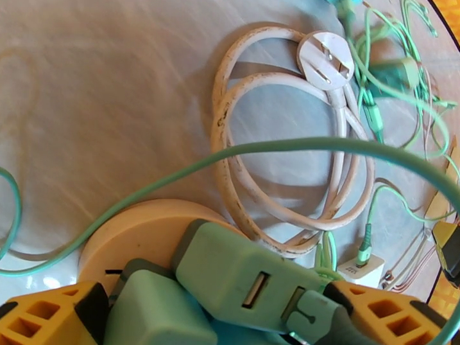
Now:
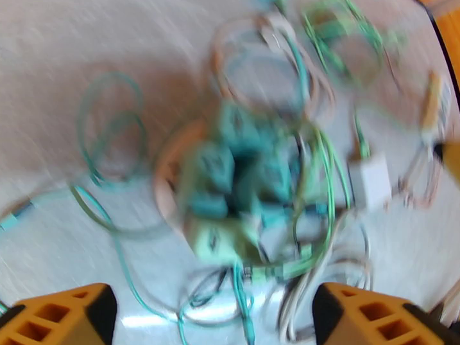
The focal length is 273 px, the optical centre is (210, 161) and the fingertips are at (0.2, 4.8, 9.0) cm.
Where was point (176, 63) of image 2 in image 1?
[134, 89]
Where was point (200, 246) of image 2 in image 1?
out of view
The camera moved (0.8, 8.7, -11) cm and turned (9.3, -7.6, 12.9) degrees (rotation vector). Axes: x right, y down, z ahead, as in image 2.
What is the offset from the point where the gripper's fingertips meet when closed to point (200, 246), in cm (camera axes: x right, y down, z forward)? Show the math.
In image 1: out of view, so can't triangulate
Depth by eye ≈ 15.5 cm
Right of the camera ≈ -0.6 cm
Down from the camera ≈ 5.0 cm
From the fingertips = (right, down, depth) − fingertips = (-0.6, 5.0, 15.5) − (0.2, 4.8, 9.0) = (-0.8, 0.2, 6.5) cm
Between the fingers? no
